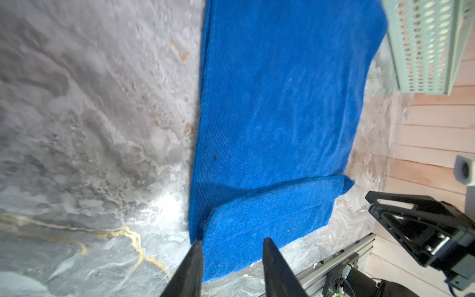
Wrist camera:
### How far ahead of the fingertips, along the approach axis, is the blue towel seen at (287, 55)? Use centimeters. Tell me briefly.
12.2 cm.

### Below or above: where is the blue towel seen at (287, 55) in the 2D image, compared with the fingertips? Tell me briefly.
The blue towel seen at (287, 55) appears above the fingertips in the 2D image.

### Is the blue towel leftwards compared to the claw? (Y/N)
N

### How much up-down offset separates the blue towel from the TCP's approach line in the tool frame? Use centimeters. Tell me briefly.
9.5 cm up in the wrist view.

